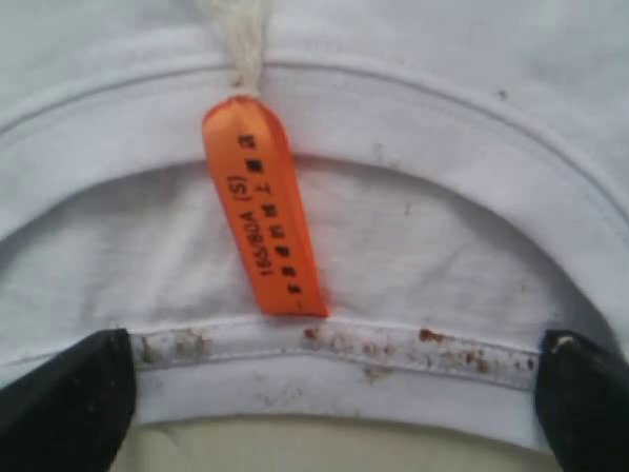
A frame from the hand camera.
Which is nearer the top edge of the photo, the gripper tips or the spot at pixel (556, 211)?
the spot at pixel (556, 211)
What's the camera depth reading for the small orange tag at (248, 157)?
9 centimeters
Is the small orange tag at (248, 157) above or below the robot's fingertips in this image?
above
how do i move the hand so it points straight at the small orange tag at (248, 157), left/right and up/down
left 2 centimeters, up 5 centimeters
